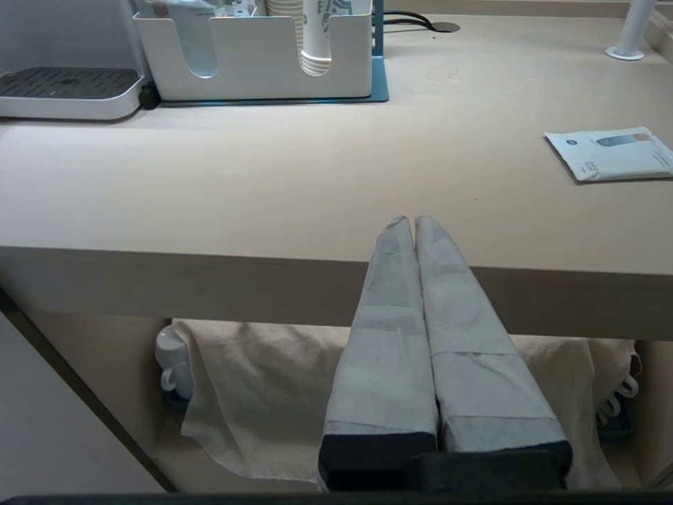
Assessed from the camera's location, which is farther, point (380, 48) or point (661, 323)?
point (380, 48)

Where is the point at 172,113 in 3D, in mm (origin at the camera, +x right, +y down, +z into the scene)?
(-207, -176, 596)

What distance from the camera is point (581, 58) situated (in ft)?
2.238

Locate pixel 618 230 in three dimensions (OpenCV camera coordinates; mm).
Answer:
(257, -20, 394)

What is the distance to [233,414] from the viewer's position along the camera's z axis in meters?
0.774

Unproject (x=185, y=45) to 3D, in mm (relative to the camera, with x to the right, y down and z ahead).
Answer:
(-182, -251, 568)

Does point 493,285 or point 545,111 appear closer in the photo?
point 493,285

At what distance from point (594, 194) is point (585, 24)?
0.545 m

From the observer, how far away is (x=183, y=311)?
468 millimetres

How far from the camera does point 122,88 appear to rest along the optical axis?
0.596 meters

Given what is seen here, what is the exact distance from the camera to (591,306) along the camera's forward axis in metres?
0.390

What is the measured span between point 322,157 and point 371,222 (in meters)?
0.124

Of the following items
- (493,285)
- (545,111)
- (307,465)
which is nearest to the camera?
(493,285)

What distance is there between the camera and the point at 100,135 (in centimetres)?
56.5

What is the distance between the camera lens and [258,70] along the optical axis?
58.1 centimetres

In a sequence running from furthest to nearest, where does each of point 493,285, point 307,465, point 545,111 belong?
point 307,465, point 545,111, point 493,285

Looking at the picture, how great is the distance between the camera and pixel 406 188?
1.498 ft

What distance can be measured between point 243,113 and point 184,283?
0.261m

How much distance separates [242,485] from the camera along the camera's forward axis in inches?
32.10

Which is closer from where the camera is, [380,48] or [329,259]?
[329,259]

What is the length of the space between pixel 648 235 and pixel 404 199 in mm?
224

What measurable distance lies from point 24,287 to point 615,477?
855mm

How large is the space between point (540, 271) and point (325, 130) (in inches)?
12.00
